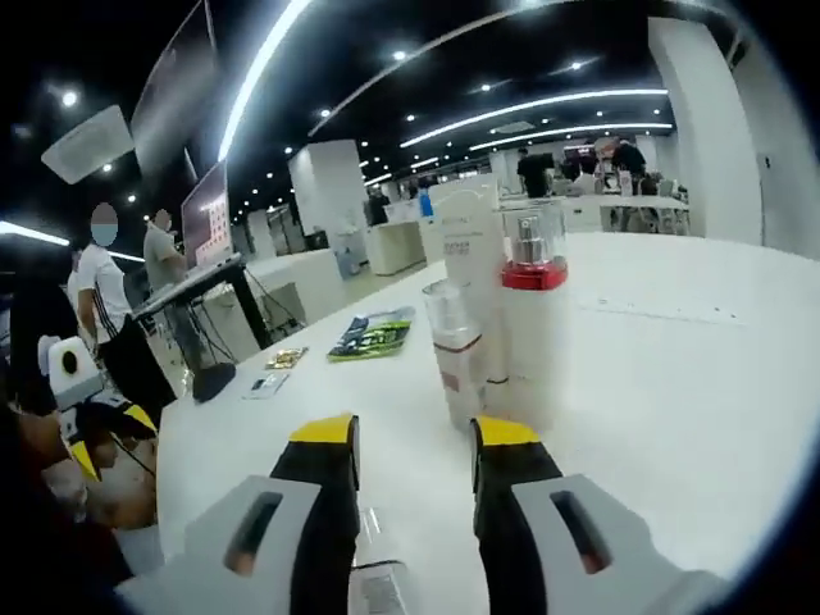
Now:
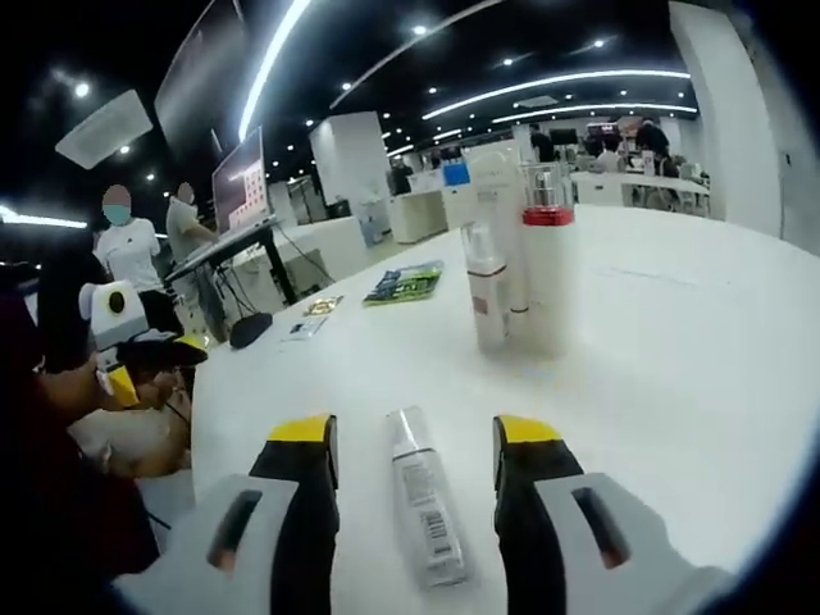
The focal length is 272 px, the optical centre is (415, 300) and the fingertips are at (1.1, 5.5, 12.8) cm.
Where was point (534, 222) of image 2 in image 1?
[517, 284]
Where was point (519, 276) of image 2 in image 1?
[497, 343]
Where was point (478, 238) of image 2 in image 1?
[446, 305]
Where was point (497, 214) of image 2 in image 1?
[469, 271]
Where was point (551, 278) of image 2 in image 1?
[536, 349]
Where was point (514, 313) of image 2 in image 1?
[492, 384]
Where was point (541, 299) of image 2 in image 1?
[524, 373]
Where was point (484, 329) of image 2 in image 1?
[457, 406]
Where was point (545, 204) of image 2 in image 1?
[530, 260]
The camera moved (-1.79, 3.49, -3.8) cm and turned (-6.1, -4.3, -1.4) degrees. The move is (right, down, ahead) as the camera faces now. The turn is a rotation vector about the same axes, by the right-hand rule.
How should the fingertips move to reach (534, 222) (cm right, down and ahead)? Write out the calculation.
Same point in image 1: (517, 284)
Lens distortion: too large to triangulate
Depth by eye ≈ 18.4 cm
Right of the camera ≈ 9.0 cm
Down from the camera ≈ -5.9 cm
Offset = (right, down, depth) − fingertips = (9.0, -5.9, 18.4) − (1.1, 5.5, 12.8) = (7.9, -11.4, 5.6) cm
Is that point where the fingertips would close? no
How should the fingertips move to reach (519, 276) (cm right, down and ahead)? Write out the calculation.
Same point in image 1: (497, 343)
Lens distortion: too large to triangulate
Depth by eye ≈ 22.4 cm
Right of the camera ≈ 9.1 cm
Down from the camera ≈ -2.2 cm
Offset = (right, down, depth) − fingertips = (9.1, -2.2, 22.4) − (1.1, 5.5, 12.8) = (8.0, -7.7, 9.6) cm
Is that point where the fingertips would close? no
